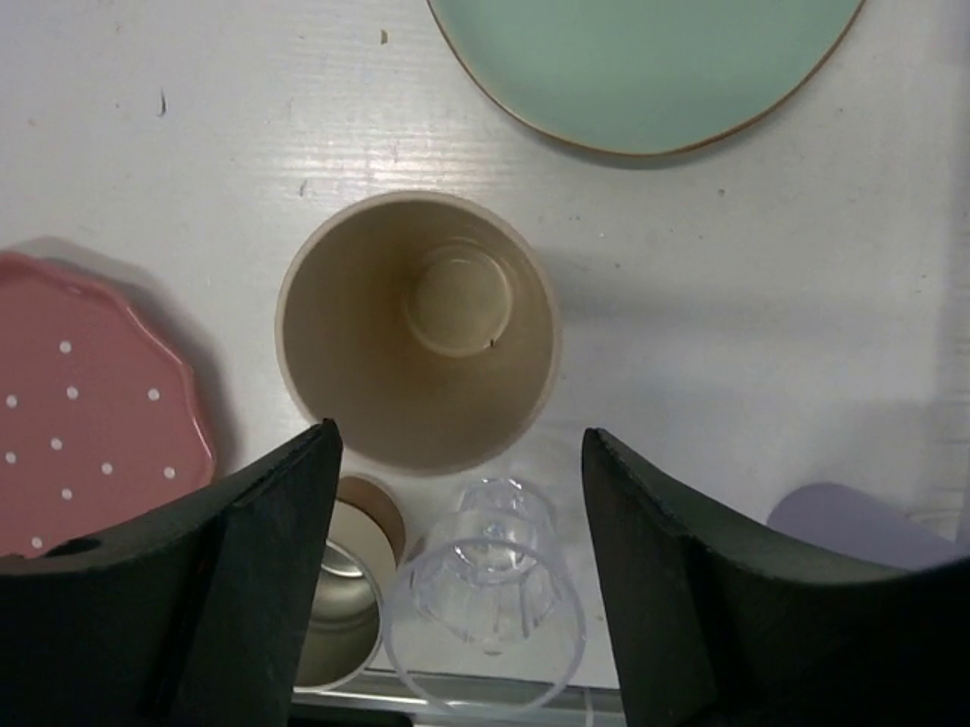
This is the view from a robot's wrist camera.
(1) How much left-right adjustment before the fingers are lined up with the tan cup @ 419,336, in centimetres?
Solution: For the fingers to line up with the tan cup @ 419,336, the hand should shift 2.9 cm to the left.
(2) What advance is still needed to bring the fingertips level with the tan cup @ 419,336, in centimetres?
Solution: In the pointing direction, the distance still to close between the jaws and the tan cup @ 419,336 is 12.6 cm.
